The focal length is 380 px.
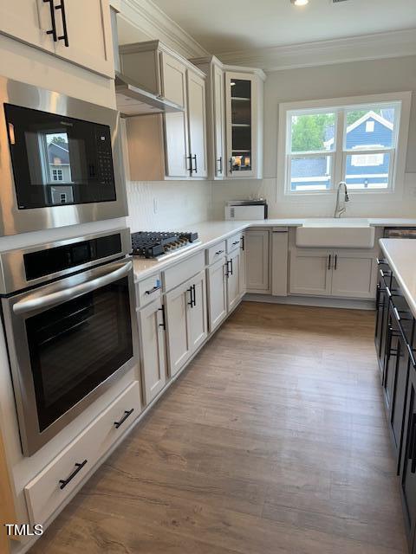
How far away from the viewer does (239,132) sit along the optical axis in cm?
419

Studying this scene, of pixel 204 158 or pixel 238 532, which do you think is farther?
pixel 204 158

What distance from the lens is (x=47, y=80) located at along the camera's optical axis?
52.6 inches

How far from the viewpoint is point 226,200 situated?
186 inches

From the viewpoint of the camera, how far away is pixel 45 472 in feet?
4.63

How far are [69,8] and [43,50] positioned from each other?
0.24 m

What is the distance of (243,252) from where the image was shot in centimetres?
409

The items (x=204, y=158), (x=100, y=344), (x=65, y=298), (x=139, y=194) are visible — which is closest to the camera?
(x=65, y=298)

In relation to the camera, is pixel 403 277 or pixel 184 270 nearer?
pixel 403 277

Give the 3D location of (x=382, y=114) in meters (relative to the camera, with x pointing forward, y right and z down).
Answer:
(4.18, 1.90, -1.77)

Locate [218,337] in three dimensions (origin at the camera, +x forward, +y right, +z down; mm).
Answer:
(3426, 96, 536)

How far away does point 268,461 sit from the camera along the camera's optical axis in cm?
190

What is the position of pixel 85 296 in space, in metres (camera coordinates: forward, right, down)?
(1.56, -0.50, 0.08)

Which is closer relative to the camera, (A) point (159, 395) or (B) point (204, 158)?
(A) point (159, 395)

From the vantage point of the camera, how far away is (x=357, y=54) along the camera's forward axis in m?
4.03

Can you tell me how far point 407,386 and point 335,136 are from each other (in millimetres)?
3529

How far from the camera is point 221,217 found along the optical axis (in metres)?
4.78

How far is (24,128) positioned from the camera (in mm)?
1215

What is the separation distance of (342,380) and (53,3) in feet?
8.40

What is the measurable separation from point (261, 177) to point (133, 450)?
3.41 meters

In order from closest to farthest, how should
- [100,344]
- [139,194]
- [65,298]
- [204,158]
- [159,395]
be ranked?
[65,298] → [100,344] → [159,395] → [139,194] → [204,158]

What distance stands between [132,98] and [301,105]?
9.03 ft

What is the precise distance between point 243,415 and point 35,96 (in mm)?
1904
